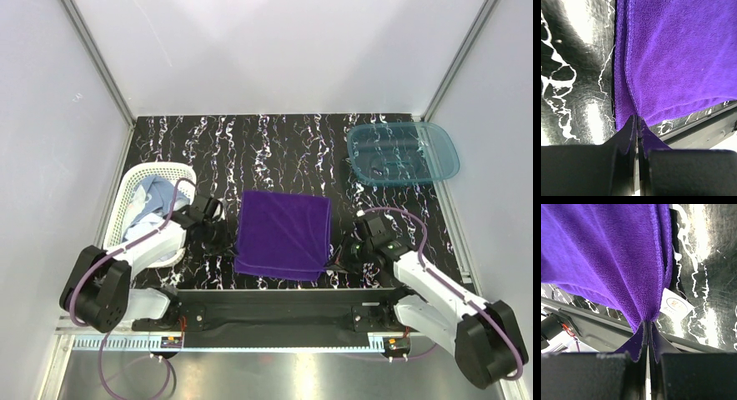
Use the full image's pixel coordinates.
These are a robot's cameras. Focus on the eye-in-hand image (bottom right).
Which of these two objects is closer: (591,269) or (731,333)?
(731,333)

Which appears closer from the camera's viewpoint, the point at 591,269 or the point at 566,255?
the point at 591,269

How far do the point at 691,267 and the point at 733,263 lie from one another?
3.1cm

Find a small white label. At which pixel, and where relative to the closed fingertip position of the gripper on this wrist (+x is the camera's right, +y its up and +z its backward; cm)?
(674, 306), offset (2.9, 1.6, -1.9)

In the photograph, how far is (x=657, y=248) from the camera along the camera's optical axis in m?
0.13

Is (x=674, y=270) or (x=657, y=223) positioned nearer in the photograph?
(x=657, y=223)

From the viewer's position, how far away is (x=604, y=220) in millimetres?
143

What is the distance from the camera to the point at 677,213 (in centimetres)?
11.2

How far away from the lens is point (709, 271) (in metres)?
0.12

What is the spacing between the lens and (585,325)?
0.41 meters

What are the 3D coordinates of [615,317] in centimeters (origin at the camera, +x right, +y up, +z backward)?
(-4.0, -2.7, -27.7)

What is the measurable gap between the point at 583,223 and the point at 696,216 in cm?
12.1

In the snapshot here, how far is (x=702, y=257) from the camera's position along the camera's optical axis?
11.8cm

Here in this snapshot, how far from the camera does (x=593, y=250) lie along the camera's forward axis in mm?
174

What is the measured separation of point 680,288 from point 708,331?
5.3 cm

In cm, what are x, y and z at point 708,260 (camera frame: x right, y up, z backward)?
(5.2, 3.1, -11.6)

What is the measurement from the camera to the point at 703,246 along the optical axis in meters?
0.11

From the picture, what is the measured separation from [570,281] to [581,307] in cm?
9.6
